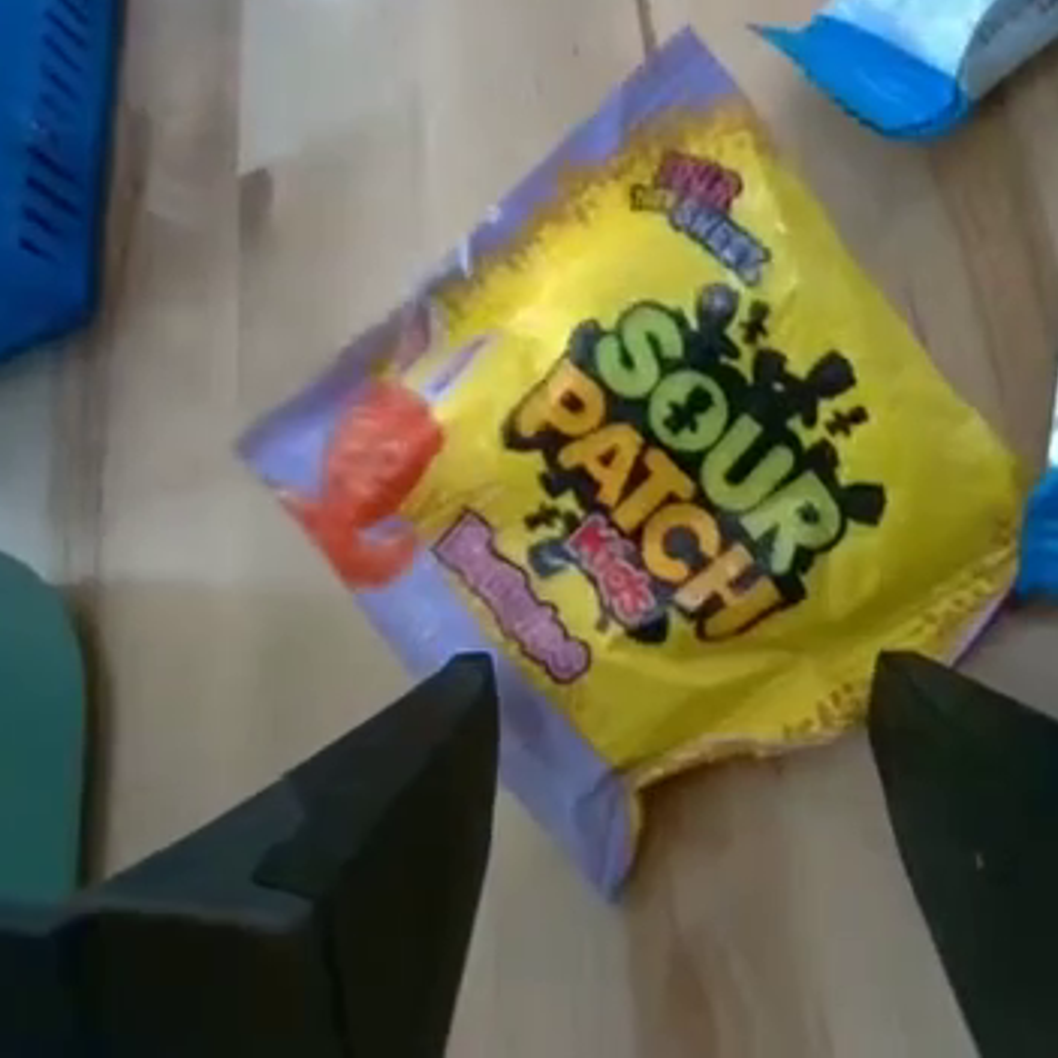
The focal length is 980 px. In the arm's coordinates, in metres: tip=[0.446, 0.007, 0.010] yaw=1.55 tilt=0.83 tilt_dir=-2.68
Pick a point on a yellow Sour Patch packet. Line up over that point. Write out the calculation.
Yellow Sour Patch packet: pixel (667, 501)
Where the gripper would land: (692, 694)
Error right in the image ≈ 0.001 m
Error up in the image ≈ 0.020 m
Image right, in the arm's axes = (cos(yaw), sin(yaw)) = (cos(1.55), sin(1.55)) = (0.021, 1.000)
Image up, in the arm's axes = (-sin(yaw), cos(yaw)) = (-1.000, 0.021)
Move = error right × image right + error up × image up = 0.001 × (0.021, 1.000) + 0.020 × (-1.000, 0.021) = (-0.020, 0.001) m
New position = tip + move = (0.446, 0.007) + (-0.020, 0.001) = (0.426, 0.008) m
Length of the move = √((-0.020)² + 0.001²) = 0.02002 m
Already lined up (within 0.02 m)? 0.02002 ≥ 0.02, so no
